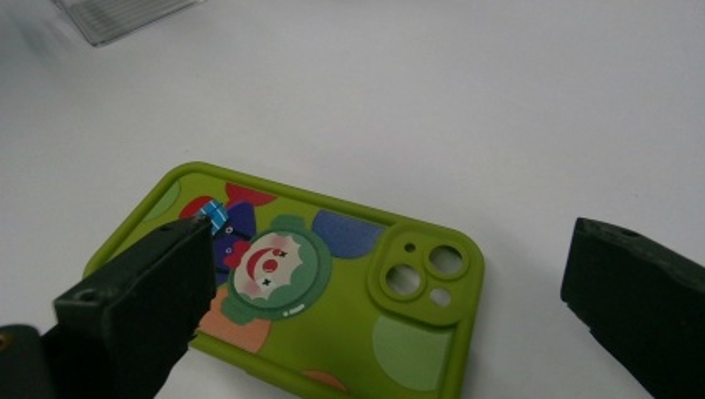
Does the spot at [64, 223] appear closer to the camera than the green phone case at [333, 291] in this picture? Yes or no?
No.
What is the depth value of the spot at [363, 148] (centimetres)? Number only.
19.3
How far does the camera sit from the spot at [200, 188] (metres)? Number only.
0.171
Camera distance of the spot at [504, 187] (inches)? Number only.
6.7
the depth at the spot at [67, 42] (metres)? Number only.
0.300
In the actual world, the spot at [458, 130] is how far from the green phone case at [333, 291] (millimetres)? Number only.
114
